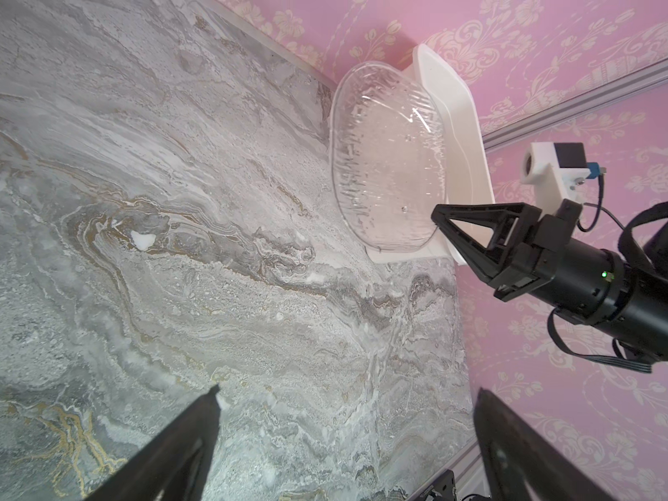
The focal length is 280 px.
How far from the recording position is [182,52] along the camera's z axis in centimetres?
35.5

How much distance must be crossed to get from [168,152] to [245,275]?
6.19 inches

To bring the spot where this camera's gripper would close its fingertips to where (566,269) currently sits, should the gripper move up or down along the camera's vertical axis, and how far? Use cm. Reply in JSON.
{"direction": "up", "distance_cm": 3.6}

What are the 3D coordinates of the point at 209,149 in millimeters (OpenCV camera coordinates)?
(-155, -118, 358)

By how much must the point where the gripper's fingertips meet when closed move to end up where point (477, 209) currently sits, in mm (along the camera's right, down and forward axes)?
(133, -86, 165)

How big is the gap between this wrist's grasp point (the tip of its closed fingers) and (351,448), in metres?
0.411

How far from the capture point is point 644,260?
0.200 meters

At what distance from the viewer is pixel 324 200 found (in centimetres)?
47.9

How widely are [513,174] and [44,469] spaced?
37.36 inches

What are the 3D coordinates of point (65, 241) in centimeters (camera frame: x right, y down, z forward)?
(-23.5, -0.7, 25.8)

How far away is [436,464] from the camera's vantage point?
571mm

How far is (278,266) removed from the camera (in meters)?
0.397

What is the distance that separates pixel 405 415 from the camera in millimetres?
528

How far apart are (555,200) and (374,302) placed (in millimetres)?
333

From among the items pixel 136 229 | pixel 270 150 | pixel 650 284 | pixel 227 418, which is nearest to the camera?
pixel 650 284

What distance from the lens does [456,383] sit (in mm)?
678

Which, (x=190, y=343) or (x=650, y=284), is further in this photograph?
(x=190, y=343)

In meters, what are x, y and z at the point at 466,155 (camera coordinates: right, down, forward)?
(0.277, -0.184, 0.570)

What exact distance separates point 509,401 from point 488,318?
0.643 feet

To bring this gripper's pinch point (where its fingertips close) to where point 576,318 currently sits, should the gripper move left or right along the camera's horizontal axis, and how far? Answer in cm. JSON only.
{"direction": "right", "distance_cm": 19.3}

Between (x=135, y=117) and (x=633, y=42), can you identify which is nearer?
(x=135, y=117)

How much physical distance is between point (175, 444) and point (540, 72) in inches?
30.83

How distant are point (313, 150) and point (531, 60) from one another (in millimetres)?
471

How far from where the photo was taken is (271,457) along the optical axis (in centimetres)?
34.8

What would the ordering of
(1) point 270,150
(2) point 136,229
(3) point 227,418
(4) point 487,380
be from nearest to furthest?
(2) point 136,229 → (3) point 227,418 → (1) point 270,150 → (4) point 487,380

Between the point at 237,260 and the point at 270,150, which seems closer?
the point at 237,260

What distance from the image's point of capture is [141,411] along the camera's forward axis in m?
0.274
